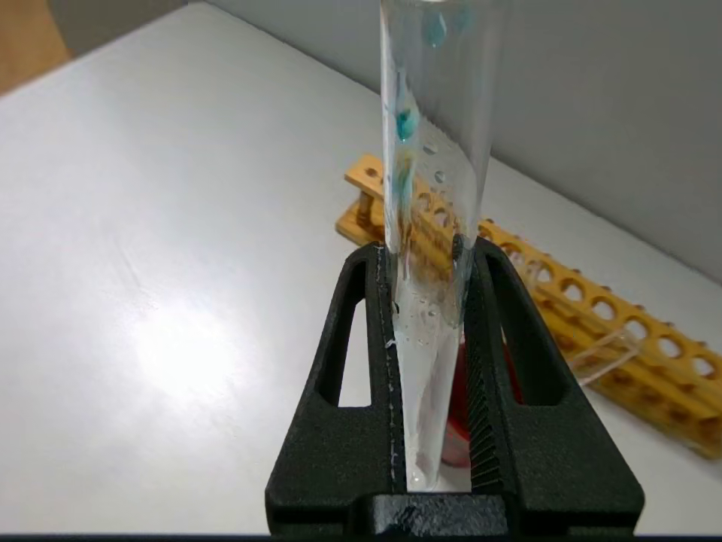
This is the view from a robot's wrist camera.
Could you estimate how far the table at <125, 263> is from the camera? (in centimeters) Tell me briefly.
From the lens, the table at <125, 263> is about 45.3 cm away.
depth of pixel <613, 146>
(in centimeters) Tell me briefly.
The camera is separated from pixel <613, 146> by 51.0 cm.
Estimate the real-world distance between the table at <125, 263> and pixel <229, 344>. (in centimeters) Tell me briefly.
The table at <125, 263> and pixel <229, 344> sit about 12.6 cm from each other.
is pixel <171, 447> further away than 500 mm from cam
no
